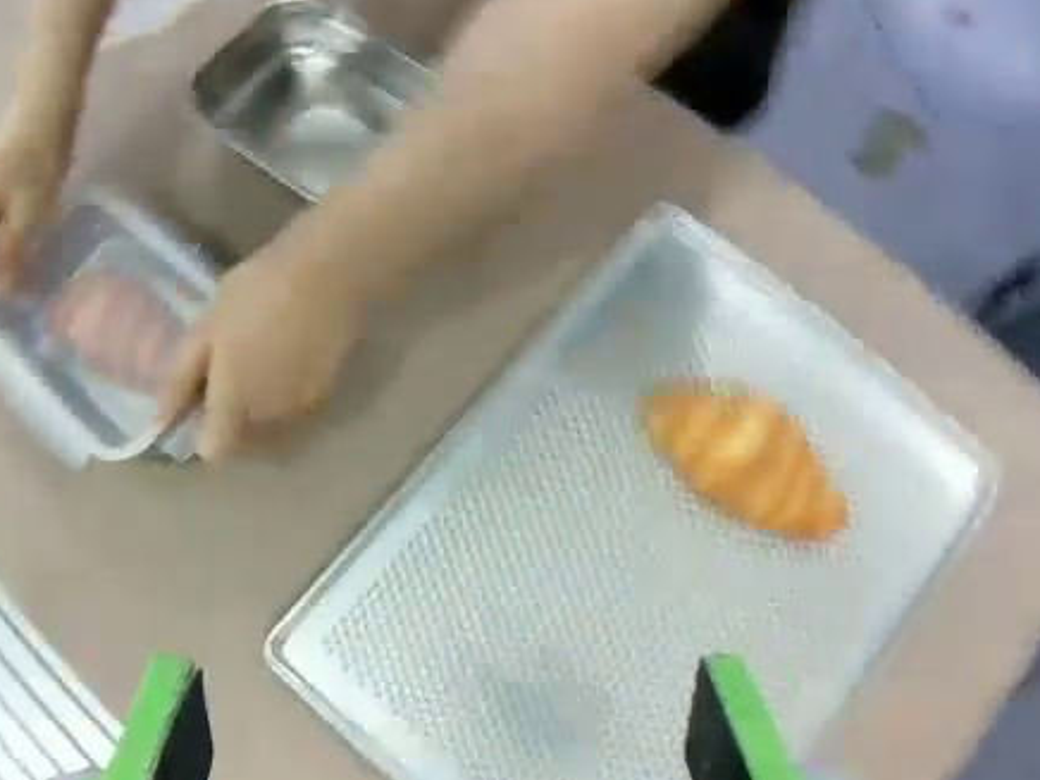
Q: Looking at this photo's reflection in a mirror, which side of the picture is the croissant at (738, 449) on, right or left?
A) left
B) right
A: A
Q: Would the claim that the croissant is smaller than the tray at (504, 640) be incorrect for the real objects?
A) yes
B) no
A: B
Q: Hit the croissant from its right side, as seen in the image: would it move toward the picture's middle?
A) no
B) yes
A: B
